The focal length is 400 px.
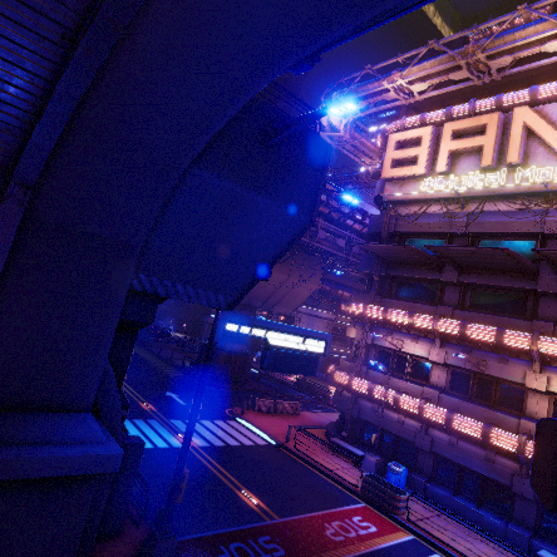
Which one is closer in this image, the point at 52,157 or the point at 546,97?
the point at 52,157

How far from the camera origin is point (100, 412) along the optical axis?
36.0 ft

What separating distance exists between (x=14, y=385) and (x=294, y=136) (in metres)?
9.43

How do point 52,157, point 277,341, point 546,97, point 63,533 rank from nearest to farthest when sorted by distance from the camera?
point 52,157 < point 63,533 < point 277,341 < point 546,97

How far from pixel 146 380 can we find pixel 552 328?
27.9m

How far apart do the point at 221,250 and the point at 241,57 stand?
271 inches

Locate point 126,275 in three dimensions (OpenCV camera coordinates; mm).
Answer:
(-3601, -123, 9532)

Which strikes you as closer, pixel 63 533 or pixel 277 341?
pixel 63 533

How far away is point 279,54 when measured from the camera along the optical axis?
6.34 metres

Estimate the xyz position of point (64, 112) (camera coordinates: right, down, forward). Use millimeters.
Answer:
(-3645, -2849, 6571)

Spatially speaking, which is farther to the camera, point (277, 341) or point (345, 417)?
point (345, 417)

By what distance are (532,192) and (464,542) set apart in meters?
16.7

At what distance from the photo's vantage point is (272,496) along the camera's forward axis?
1878 cm

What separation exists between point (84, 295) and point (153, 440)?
14868 mm

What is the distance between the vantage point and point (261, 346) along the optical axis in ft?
201

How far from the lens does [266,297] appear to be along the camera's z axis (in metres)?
40.3

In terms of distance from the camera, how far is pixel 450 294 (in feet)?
79.1

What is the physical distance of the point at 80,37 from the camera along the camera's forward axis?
5301 millimetres

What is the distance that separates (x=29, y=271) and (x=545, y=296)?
2220 centimetres

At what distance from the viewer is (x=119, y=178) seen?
8530 mm

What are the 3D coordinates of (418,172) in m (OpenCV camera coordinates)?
(8.93, -6.86, 25.01)

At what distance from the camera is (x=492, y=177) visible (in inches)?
865

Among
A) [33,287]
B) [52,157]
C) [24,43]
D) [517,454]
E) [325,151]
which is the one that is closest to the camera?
[24,43]
